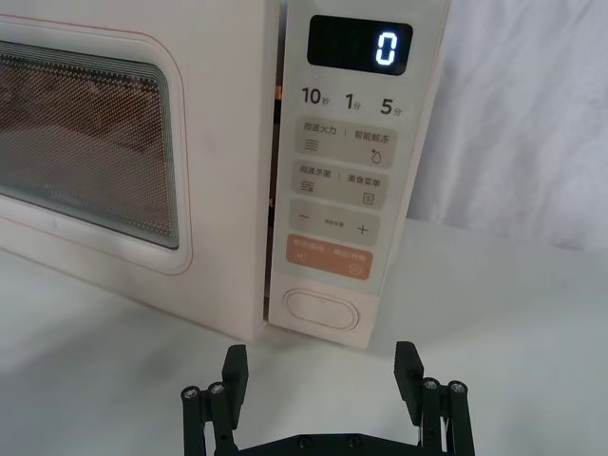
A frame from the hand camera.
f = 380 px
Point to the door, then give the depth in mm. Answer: (219, 142), 231 millimeters
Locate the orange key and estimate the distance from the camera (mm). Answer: (330, 261), 253 millimeters
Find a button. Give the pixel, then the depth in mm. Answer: (323, 310), 273 millimeters
